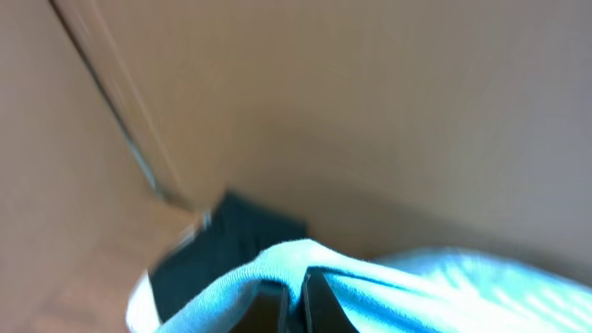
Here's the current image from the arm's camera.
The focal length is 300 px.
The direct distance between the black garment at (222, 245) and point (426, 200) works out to 311 millimetres.
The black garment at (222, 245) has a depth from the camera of 478 millimetres.
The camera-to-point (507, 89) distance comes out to 250 millimetres.
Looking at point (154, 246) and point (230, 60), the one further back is point (154, 246).
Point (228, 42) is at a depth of 326 millimetres.
